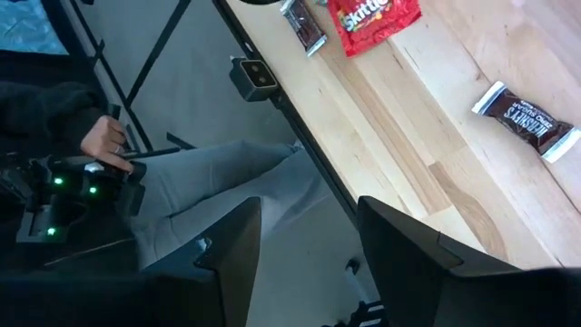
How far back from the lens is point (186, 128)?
It's roughly 1.898 m from the lens.

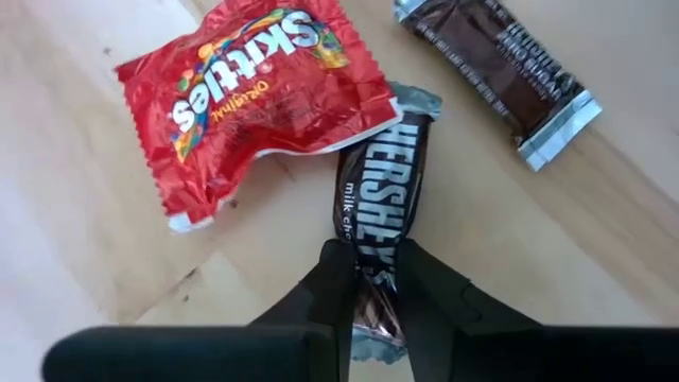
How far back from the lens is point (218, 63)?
It's roughly 0.107 m from the lens.

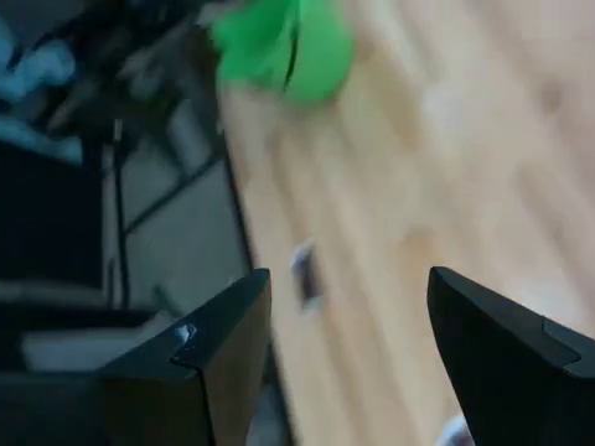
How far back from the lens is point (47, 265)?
It's roughly 2.277 m from the lens.

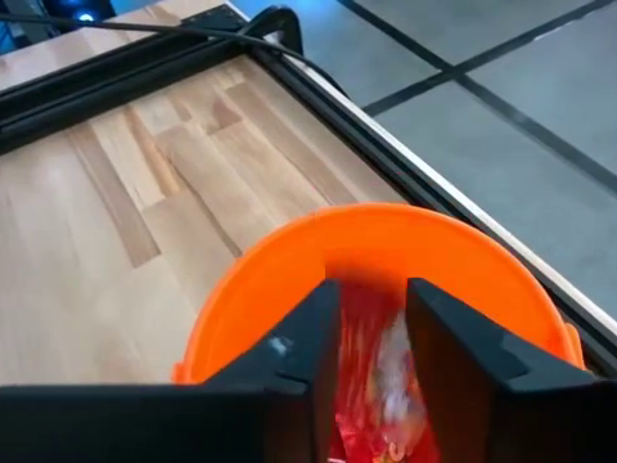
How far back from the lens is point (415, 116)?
It's roughly 1.665 m from the lens.

